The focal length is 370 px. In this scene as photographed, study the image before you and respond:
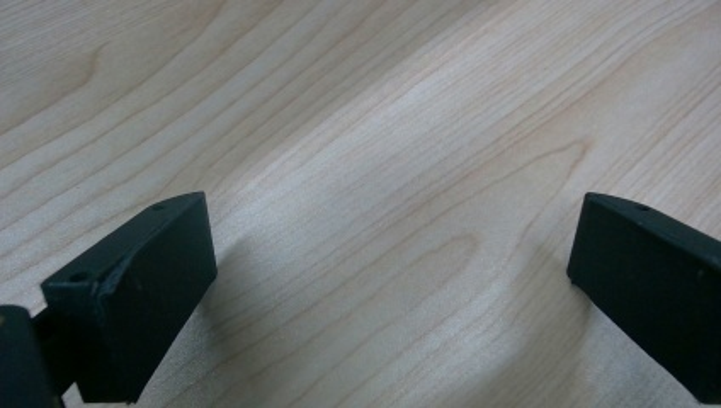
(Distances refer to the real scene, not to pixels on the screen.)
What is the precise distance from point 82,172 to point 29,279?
0.151 ft

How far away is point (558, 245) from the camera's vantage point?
0.447ft

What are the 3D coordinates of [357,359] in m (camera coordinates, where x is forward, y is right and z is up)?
(0.121, 0.000, -0.051)

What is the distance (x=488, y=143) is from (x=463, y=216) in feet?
0.120

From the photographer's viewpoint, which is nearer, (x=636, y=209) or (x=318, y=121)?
(x=636, y=209)

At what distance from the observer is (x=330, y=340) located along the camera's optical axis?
0.123 meters

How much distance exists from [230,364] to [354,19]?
16.4cm

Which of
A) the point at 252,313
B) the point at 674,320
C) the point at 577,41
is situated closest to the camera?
the point at 674,320

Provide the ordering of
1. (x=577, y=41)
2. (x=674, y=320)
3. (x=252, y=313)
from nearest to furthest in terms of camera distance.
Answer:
(x=674, y=320) → (x=252, y=313) → (x=577, y=41)

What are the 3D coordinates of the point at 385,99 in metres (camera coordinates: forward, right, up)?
(0.165, 0.012, 0.047)

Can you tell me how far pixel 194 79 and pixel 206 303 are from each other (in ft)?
0.340

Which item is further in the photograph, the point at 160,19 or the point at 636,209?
the point at 160,19

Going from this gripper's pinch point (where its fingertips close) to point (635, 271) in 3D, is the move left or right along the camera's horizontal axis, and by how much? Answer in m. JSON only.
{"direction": "right", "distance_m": 0.052}

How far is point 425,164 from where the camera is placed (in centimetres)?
15.1

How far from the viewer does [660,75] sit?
0.169 meters

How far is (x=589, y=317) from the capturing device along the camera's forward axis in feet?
0.385

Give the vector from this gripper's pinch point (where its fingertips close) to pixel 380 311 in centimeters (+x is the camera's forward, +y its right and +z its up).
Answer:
(1.5, -0.3, -3.1)

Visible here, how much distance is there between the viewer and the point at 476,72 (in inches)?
6.75

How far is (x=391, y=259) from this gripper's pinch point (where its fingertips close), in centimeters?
2.6

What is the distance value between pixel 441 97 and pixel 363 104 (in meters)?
0.035

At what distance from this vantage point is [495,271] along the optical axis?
13.3cm

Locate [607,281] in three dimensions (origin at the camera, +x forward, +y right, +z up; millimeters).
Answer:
(91, 62, -19)

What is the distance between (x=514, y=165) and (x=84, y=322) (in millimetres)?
146

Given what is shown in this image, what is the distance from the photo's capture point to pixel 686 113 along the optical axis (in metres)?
0.160

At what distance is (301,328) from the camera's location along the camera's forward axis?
12.5cm

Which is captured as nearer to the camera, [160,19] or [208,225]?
[208,225]

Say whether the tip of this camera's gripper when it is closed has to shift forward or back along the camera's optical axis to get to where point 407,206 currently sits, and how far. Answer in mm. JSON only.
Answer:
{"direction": "forward", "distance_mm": 31}
